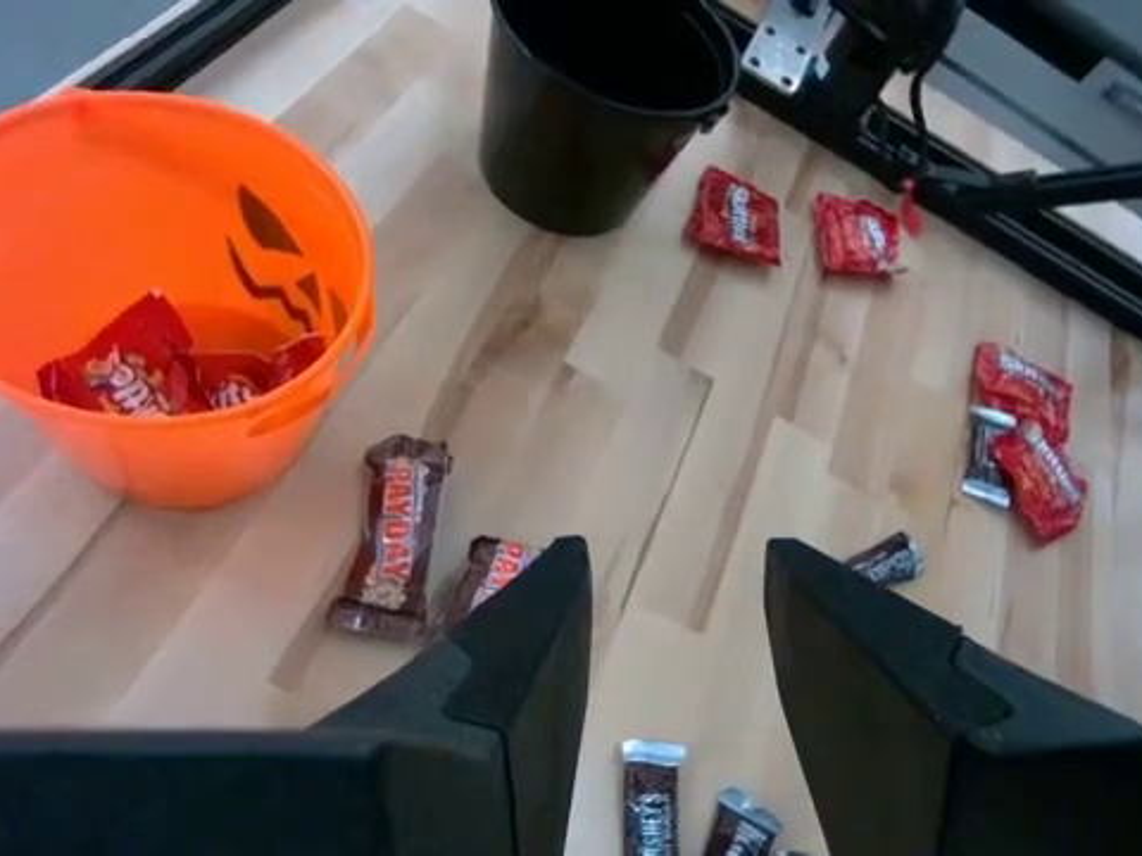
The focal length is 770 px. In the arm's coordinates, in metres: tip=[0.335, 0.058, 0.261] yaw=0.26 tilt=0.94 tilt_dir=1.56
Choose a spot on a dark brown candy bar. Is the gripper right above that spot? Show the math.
Dark brown candy bar: at (379, 607)
Going straight down, the gripper lands at: (424, 789)
Offset right in the image ≈ -0.030 m
Offset up in the image ≈ 0.070 m
Image right, in the arm's axes = (cos(yaw), sin(yaw)) = (cos(0.26), sin(0.26)) = (0.966, 0.257)
Image up, in the arm's axes = (-sin(yaw), cos(yaw)) = (-0.257, 0.966)
Move = offset right · image right + offset up · image up = -0.030 · (0.966, 0.257) + 0.070 · (-0.257, 0.966) = (-0.047, 0.060) m
Goal = tip + move = (0.335, 0.058) + (-0.047, 0.060) = (0.288, 0.118) m
Distance to move = √((-0.047)² + 0.060²) = 0.076 m
Lined up (within 0.02 m)? 0.076 ≥ 0.02, so no
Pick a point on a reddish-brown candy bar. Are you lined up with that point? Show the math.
Reddish-brown candy bar: at (124, 376)
Going straight down, the gripper lands at: (424, 789)
Offset right in the image ≈ -0.155 m
Offset up in the image ≈ 0.159 m
Image right, in the arm's axes = (cos(yaw), sin(yaw)) = (cos(0.26), sin(0.26)) = (0.966, 0.257)
Image up, in the arm's axes = (-sin(yaw), cos(yaw)) = (-0.257, 0.966)
Move = offset right · image right + offset up · image up = -0.155 · (0.966, 0.257) + 0.159 · (-0.257, 0.966) = (-0.191, 0.114) m
Goal = tip + move = (0.335, 0.058) + (-0.191, 0.114) = (0.144, 0.172) m
Distance to move = √((-0.191)² + 0.114²) = 0.222 m
Lined up (within 0.02 m)? 0.222 ≥ 0.02, so no
